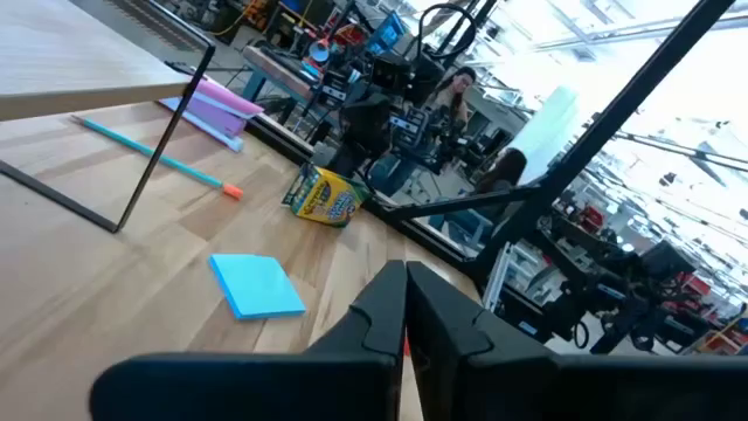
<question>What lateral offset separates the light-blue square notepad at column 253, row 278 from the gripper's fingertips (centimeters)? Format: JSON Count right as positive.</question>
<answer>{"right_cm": -13}</answer>
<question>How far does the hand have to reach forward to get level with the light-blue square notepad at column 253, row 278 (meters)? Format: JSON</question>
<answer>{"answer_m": 0.23}</answer>
